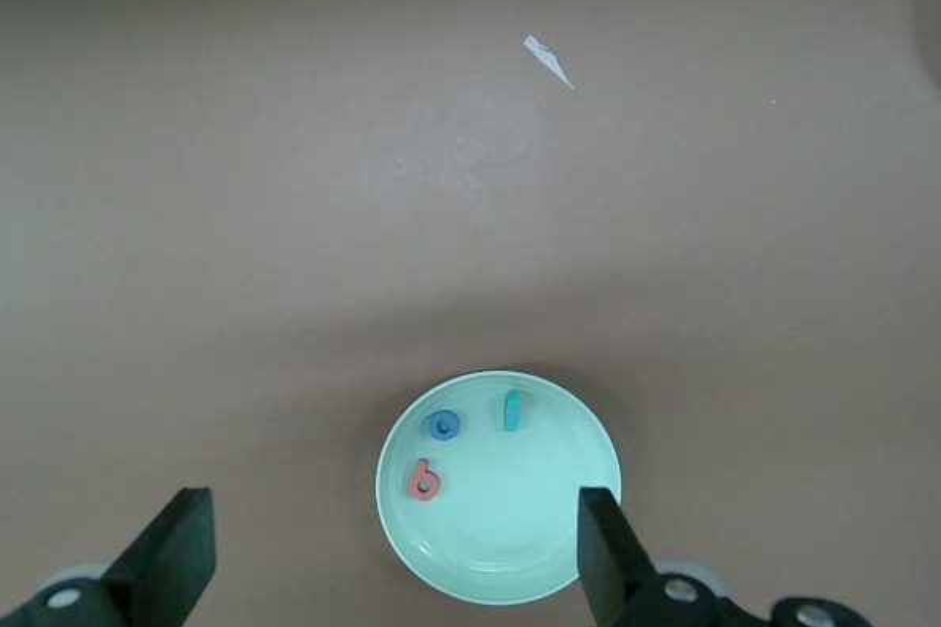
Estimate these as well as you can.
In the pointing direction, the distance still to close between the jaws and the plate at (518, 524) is 33.9 cm.
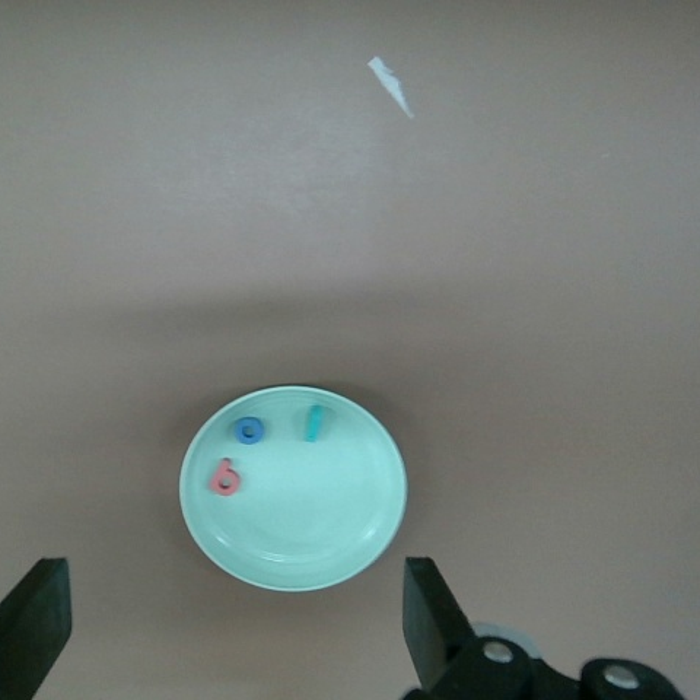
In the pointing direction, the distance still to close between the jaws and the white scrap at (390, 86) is 30.0 cm.
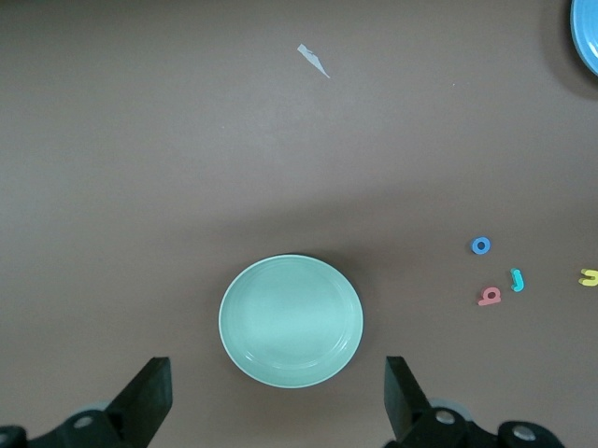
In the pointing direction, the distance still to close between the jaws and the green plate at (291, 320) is 34.5 cm.
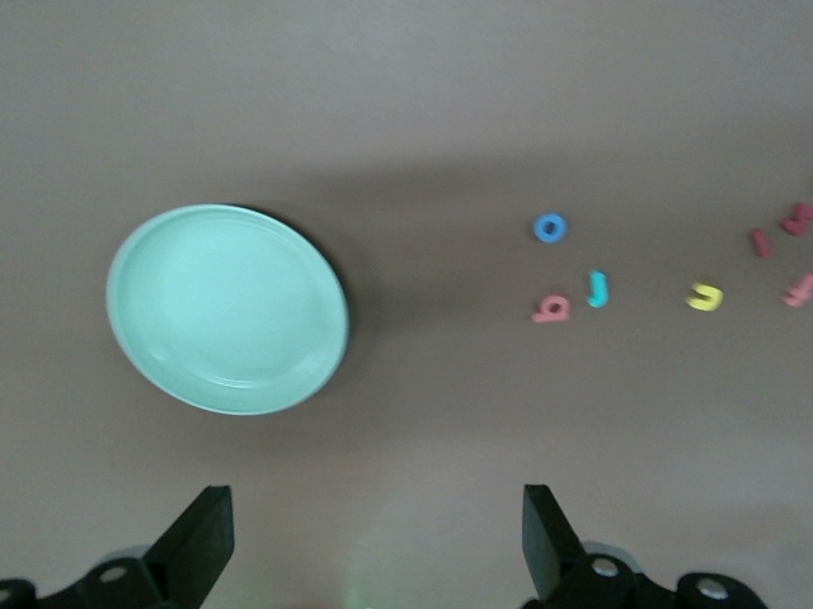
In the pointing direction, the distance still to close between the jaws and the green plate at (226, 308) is 27.9 cm.
